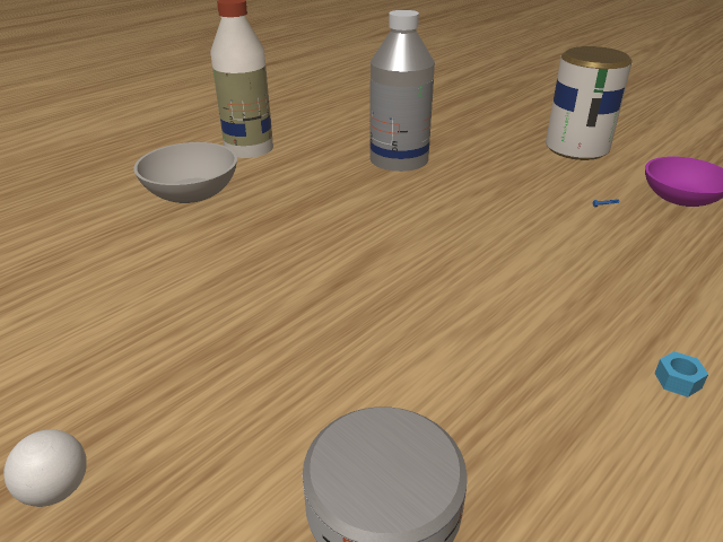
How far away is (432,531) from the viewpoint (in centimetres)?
28.2

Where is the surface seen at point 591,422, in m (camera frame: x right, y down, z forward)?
(0.144, 0.095, 0.376)

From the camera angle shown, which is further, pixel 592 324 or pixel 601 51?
pixel 601 51

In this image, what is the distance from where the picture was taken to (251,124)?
0.681 meters

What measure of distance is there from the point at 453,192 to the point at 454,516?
15.63 inches

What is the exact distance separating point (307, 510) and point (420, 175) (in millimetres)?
433

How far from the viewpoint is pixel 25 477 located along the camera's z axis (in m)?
0.307

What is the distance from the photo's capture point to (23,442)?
1.046ft

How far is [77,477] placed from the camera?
12.70 inches

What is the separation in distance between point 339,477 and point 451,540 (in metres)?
0.065

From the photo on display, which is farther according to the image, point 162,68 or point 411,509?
point 162,68

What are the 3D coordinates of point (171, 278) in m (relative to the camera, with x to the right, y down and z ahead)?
(-0.160, 0.006, 0.505)

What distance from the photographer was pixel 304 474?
0.308 metres

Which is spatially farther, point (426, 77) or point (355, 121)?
point (355, 121)

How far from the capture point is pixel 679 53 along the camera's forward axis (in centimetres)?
105.0

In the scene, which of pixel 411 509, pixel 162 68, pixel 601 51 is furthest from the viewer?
pixel 162 68

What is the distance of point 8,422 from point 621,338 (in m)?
0.420

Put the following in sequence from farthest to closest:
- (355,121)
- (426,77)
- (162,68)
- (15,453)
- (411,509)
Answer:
(162,68)
(355,121)
(426,77)
(15,453)
(411,509)

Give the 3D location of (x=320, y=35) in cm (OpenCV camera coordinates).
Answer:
(-8.0, -45.6, 116.5)

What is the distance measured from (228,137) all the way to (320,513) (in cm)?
50.4

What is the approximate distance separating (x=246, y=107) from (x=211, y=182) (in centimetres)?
13.0

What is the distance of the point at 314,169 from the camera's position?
675 mm

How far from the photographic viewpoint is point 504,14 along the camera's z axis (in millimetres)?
1308
